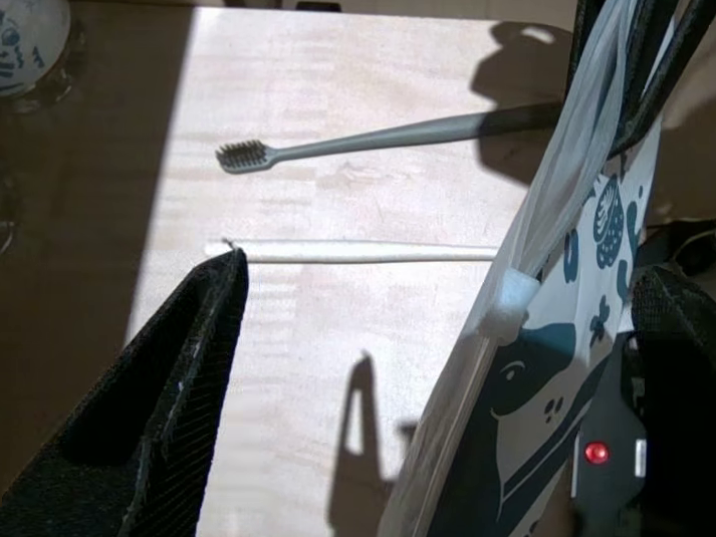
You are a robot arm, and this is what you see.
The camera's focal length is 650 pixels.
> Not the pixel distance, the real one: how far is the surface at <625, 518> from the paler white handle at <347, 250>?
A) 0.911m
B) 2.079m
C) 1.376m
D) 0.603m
D)
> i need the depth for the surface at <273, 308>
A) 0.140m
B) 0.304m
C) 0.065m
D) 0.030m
B)
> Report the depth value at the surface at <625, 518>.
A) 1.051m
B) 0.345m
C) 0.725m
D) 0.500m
C)
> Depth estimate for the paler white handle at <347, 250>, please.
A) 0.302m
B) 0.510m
A)
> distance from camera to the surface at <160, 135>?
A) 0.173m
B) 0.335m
B)
